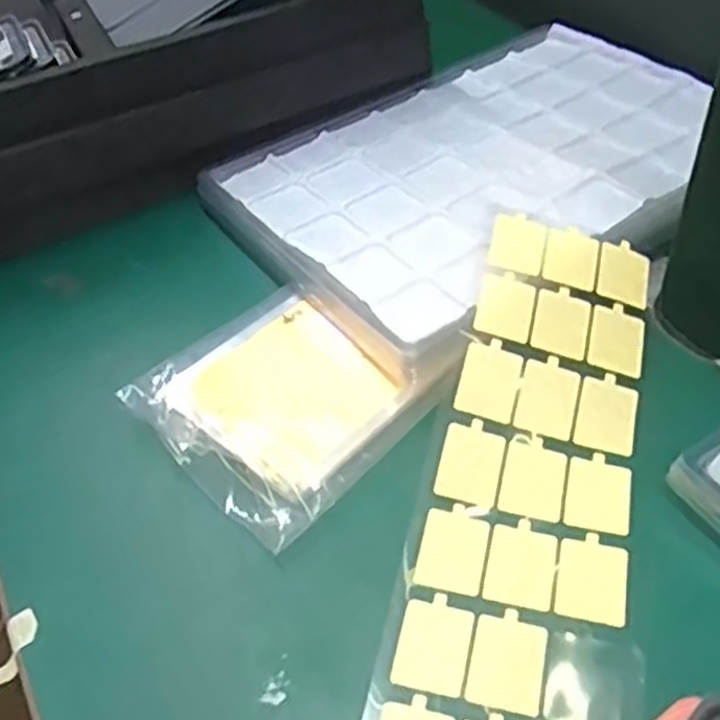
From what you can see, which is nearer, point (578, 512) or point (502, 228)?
point (578, 512)

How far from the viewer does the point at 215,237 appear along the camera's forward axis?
1.620 feet

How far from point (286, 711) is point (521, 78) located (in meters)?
0.45

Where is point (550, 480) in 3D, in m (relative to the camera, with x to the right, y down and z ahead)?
(0.086, 0.054, 0.360)

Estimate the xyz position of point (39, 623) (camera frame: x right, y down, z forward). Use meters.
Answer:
(-0.135, 0.111, 0.339)

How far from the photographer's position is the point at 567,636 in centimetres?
31.4

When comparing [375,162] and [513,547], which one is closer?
[513,547]

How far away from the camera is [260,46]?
1.623ft

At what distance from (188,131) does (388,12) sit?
15.1cm

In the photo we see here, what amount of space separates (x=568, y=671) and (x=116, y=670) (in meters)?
0.18

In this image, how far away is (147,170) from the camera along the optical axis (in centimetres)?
50.4

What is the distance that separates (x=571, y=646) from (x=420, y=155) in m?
0.31

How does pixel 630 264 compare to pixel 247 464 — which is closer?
pixel 247 464

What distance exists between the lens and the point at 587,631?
315mm

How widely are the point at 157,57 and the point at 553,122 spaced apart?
0.25 m

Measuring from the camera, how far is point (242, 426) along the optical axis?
1.245 feet

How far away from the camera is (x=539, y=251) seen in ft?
1.37

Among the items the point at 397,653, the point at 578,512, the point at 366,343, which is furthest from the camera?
the point at 366,343

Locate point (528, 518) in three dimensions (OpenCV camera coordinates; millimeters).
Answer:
(74, 69, 350)

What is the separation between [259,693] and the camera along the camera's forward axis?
0.31 metres

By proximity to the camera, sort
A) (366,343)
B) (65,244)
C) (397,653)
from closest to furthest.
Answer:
(397,653)
(366,343)
(65,244)

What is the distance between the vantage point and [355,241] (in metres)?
0.45

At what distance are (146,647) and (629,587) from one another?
0.20 m
